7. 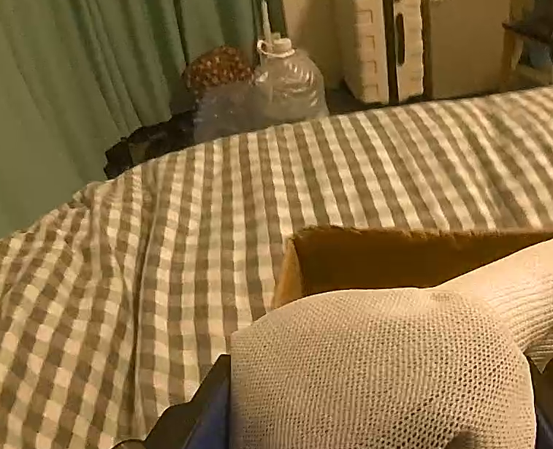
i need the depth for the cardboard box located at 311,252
Approximately 0.19 metres.
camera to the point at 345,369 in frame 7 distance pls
Approximately 0.09 metres.
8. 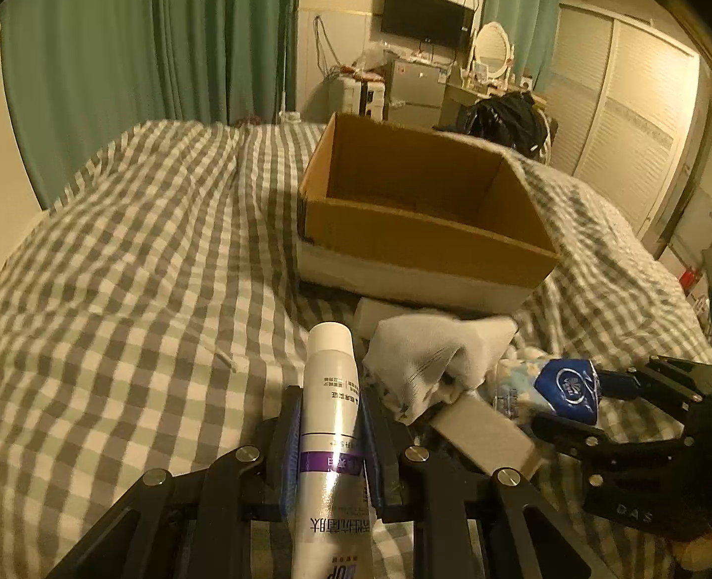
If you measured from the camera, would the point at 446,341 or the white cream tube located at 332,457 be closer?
The white cream tube located at 332,457.
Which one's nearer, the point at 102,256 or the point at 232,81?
The point at 102,256.
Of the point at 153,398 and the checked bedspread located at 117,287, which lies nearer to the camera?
The point at 153,398.
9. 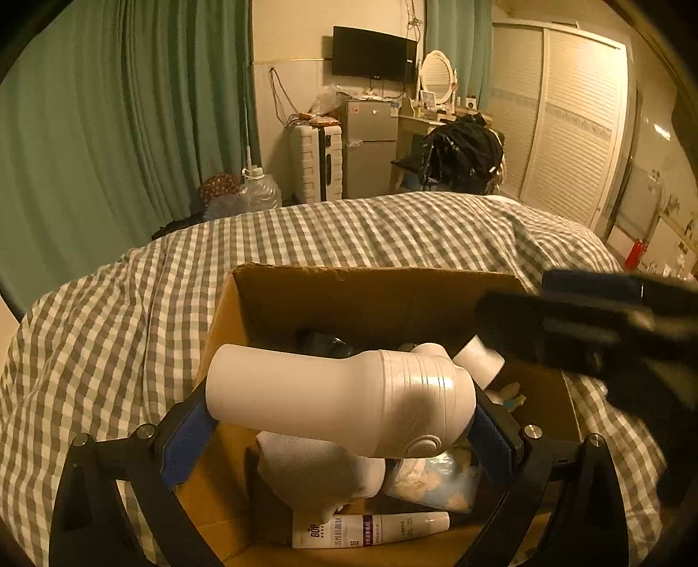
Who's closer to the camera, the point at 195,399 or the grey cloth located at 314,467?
The point at 195,399.
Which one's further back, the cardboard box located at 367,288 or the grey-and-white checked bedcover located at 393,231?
The grey-and-white checked bedcover.
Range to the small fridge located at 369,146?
Approximately 1.64 metres.
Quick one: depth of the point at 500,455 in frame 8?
Approximately 0.14 metres.
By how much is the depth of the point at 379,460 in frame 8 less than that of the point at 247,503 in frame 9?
0.07 metres.
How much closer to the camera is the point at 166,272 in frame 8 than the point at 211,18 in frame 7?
1.85 metres.
